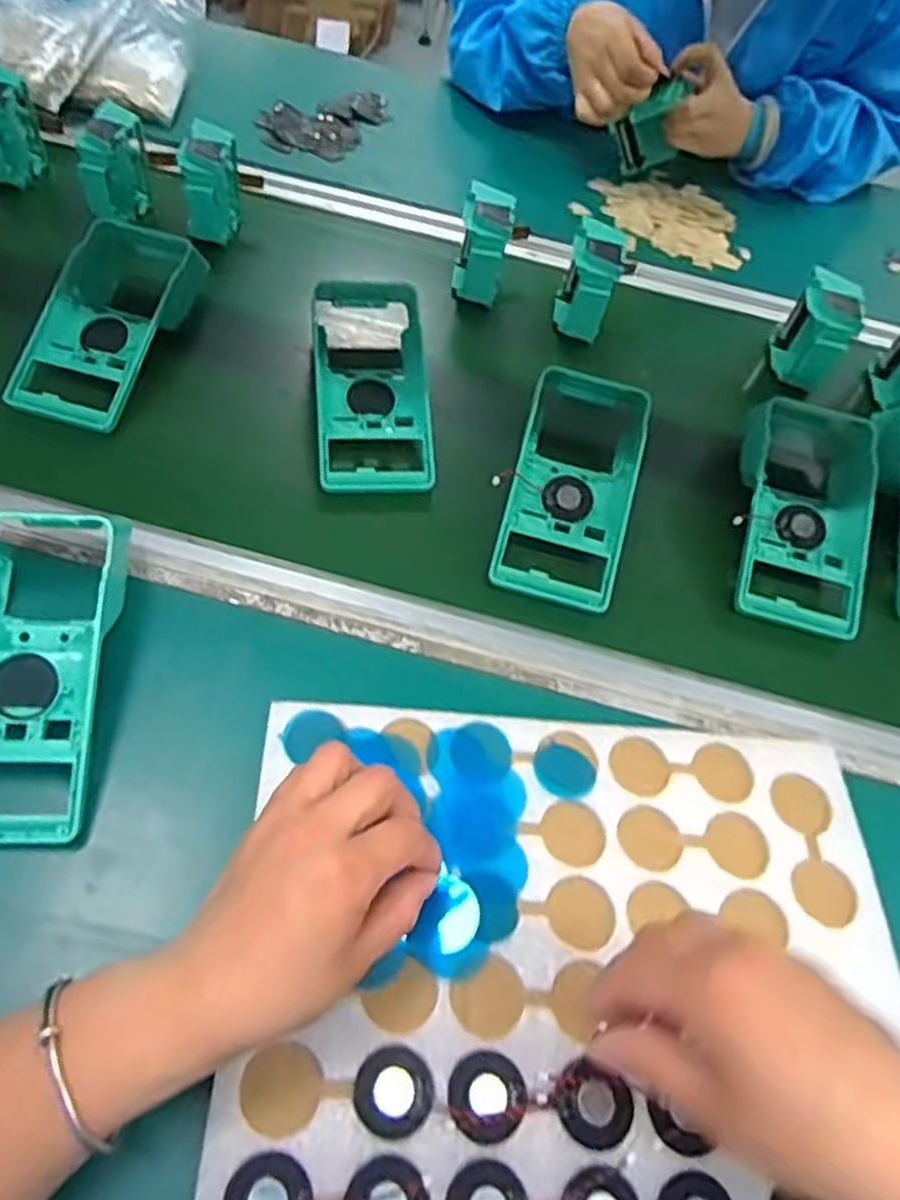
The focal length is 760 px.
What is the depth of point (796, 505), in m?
0.514
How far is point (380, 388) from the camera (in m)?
0.535
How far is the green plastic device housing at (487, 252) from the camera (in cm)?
63.9
